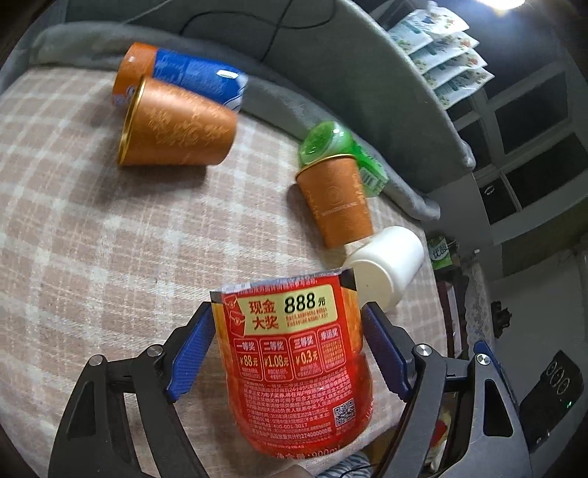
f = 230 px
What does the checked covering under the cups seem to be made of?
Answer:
It seems to be made of fabric.
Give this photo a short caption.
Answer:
Gripper at work over a checked cloth
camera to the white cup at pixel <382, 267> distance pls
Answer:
approx. 19.1 cm
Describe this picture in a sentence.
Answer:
A black two-fingered gripper holds a red can with Chinese writing above a checked cloth, where several cups and a blue and a green container are lying.
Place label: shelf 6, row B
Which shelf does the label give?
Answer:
Shelf 6
